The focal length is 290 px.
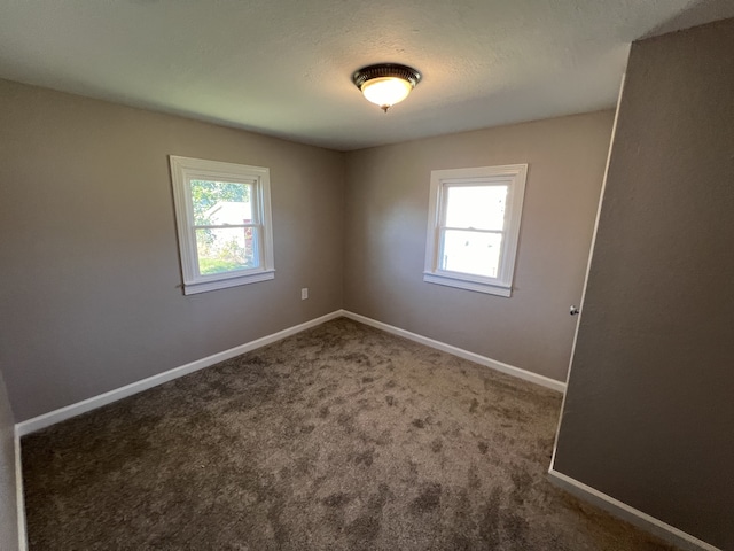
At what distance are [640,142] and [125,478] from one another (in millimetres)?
3077

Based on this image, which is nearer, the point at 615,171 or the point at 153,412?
the point at 615,171

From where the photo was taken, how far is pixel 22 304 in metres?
1.85

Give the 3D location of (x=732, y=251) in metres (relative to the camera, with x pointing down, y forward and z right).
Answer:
(-0.09, 1.12, 1.41)

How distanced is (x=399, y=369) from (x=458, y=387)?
56 centimetres

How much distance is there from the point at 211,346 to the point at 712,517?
11.3ft

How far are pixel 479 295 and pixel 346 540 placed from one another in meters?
2.19

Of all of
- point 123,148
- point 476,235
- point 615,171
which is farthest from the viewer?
point 476,235

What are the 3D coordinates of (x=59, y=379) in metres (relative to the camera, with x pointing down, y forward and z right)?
(0.73, 2.04, -2.16)

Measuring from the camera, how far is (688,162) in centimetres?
116

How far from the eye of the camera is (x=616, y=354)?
55.2 inches

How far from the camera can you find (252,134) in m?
2.82

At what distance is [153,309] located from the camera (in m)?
2.42

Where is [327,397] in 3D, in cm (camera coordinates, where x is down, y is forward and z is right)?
(100, 238, -32)

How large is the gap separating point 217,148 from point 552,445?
137 inches

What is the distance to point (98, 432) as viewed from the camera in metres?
1.98

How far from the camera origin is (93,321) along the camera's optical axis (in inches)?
84.2

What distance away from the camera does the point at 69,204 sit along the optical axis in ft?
6.37

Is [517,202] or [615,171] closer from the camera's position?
[615,171]

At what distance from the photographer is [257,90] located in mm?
1791

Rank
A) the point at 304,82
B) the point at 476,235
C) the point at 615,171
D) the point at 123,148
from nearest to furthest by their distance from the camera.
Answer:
the point at 615,171 → the point at 304,82 → the point at 123,148 → the point at 476,235

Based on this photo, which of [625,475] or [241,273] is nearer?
[625,475]

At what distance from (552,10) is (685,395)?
167cm
